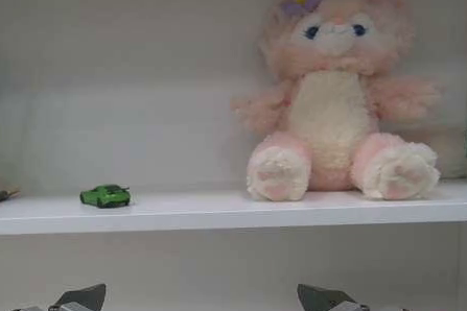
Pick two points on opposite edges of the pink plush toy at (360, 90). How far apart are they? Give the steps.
Physical size: about 20.1 cm
Endpoints: (264, 92), (436, 90)
Size in pixels = sqrt((436 - 264)^2 + (92 - 90)^2) = 172 px
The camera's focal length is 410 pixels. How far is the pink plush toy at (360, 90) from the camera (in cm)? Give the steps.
Depth = focal length * physical size / size in pixels = 410 * 20.1 / 172 = 47.9 cm
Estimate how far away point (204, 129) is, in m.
0.645
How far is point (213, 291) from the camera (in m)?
0.687
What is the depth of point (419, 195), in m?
0.426
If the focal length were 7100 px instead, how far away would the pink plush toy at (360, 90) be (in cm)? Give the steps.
Depth = focal length * physical size / size in pixels = 7100 * 20.1 / 172 = 829.7 cm
